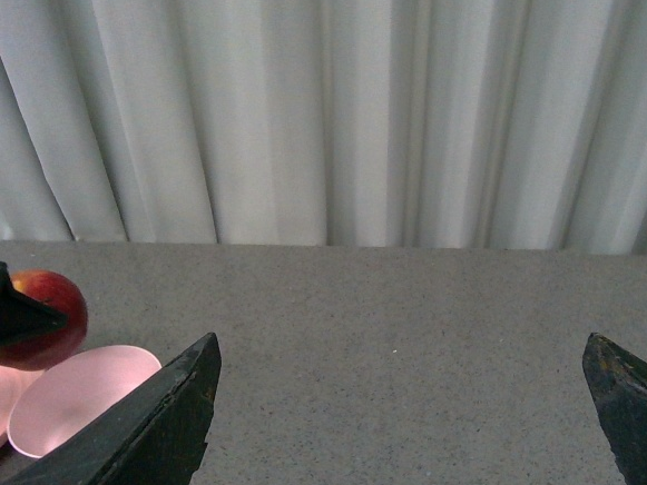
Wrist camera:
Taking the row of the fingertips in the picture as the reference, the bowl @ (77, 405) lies below it.
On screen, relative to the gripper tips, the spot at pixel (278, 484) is lower.
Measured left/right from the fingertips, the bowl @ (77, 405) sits 10.8 inches to the left.
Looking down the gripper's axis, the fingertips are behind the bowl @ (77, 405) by 8.2 inches.
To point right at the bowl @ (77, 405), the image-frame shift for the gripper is down.
